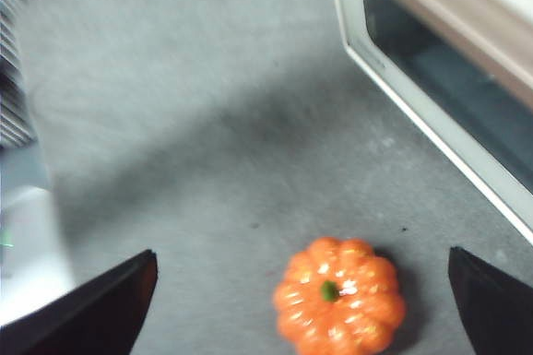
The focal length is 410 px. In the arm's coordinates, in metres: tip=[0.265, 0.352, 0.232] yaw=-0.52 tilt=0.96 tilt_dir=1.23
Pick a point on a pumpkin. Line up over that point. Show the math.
Pumpkin: at (338, 313)
Spot straight below the gripper: (363, 346)
Gap right in the image ≈ -0.013 m
Gap up in the image ≈ 0.018 m
Image right, in the arm's axes = (cos(yaw), sin(yaw)) = (cos(-0.52), sin(-0.52)) = (0.868, -0.497)
Image up, in the arm's axes = (-sin(yaw), cos(yaw)) = (0.497, 0.868)
Move = gap right × image right + gap up × image up = -0.013 × (0.868, -0.497) + 0.018 × (0.497, 0.868) = (-0.002, 0.022) m
Target = tip + move = (0.265, 0.352) + (-0.002, 0.022) = (0.263, 0.374) m
Length of the move = √((-0.002)² + 0.022²) = 0.022 m
Lined up before the move (within 0.02 m)? 0.022 ≥ 0.02, so no
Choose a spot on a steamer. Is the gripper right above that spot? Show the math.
Steamer: at (443, 136)
Spot straight below the gripper: (363, 346)
Gap right in the image ≈ 0.070 m
Gap up in the image ≈ 0.144 m
Image right, in the arm's axes = (cos(yaw), sin(yaw)) = (cos(-0.52), sin(-0.52)) = (0.868, -0.497)
Image up, in the arm's axes = (-sin(yaw), cos(yaw)) = (0.497, 0.868)
Move = gap right × image right + gap up × image up = 0.070 × (0.868, -0.497) + 0.144 × (0.497, 0.868) = (0.132, 0.090) m
Target = tip + move = (0.265, 0.352) + (0.132, 0.090) = (0.397, 0.442) m
Length of the move = √(0.132² + 0.090²) = 0.160 m
Lined up (within 0.02 m)? 0.160 ≥ 0.02, so no
